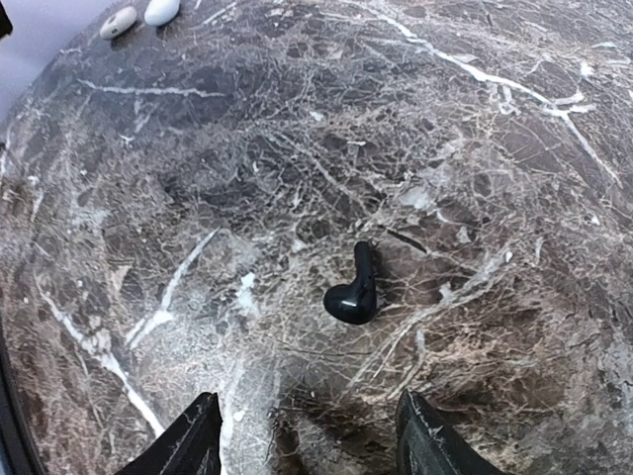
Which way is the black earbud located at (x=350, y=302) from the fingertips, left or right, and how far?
0.5 in to the right
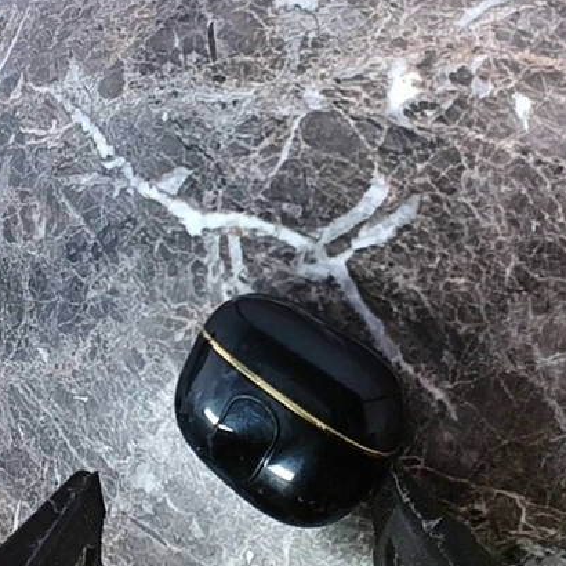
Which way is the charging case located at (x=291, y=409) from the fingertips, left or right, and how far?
0.4 in to the right
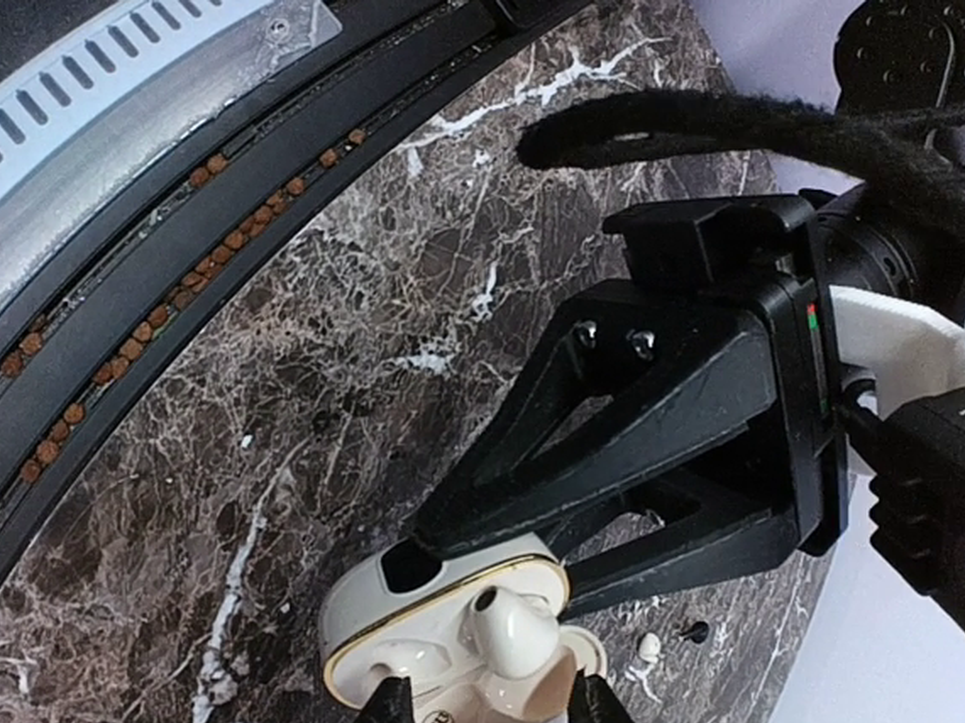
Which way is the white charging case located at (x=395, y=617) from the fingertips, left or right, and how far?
0.7 in to the left
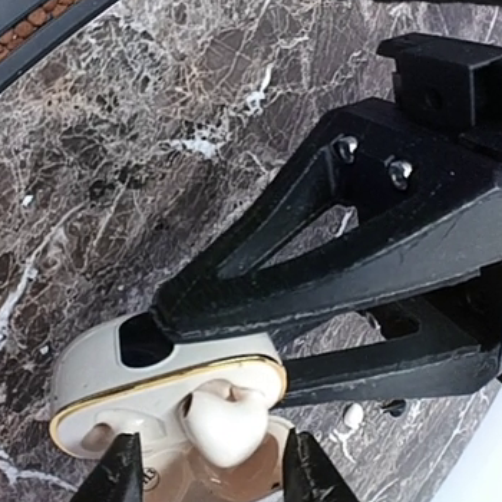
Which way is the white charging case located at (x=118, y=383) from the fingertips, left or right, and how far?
0.8 in to the left
